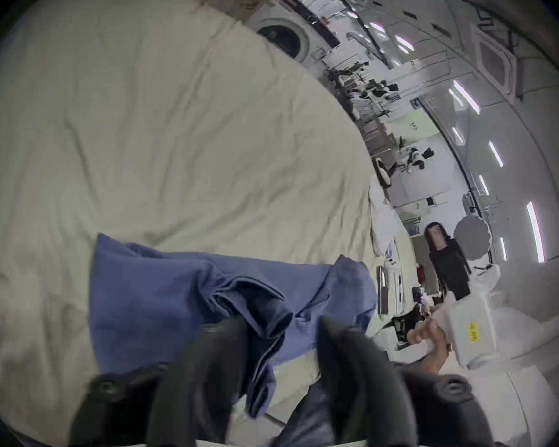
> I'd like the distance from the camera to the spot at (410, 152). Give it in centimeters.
312.4 cm.
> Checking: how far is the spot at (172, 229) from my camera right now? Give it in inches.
It's 6.5 in away.
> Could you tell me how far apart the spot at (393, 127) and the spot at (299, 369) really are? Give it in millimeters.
Best guess: 5760 mm.
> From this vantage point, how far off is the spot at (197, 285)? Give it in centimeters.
I'd say 14.0 cm.
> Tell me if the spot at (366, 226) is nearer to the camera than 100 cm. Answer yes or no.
yes
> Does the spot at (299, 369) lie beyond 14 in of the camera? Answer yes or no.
no
